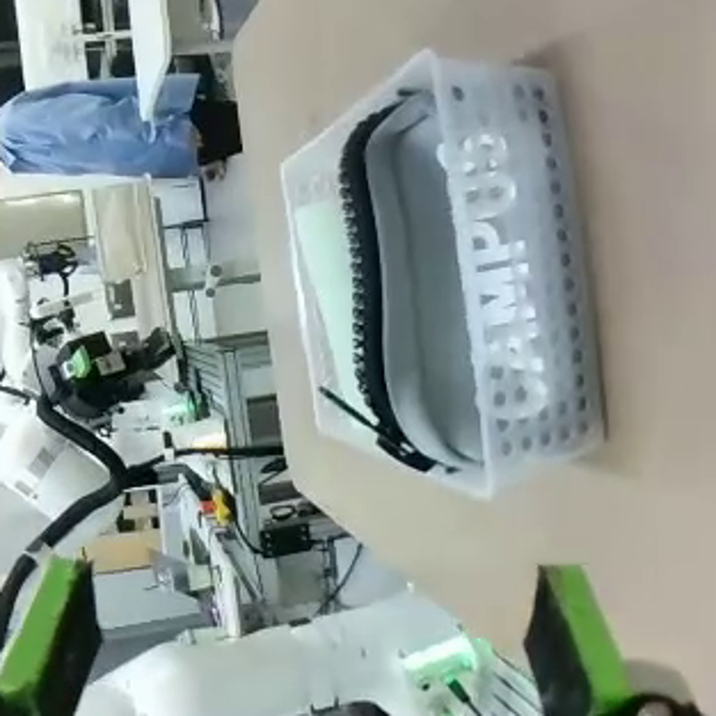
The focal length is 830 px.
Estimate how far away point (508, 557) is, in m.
0.506
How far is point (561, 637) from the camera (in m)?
0.116
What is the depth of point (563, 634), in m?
0.115
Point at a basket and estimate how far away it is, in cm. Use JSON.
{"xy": [524, 298], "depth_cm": 38.2}
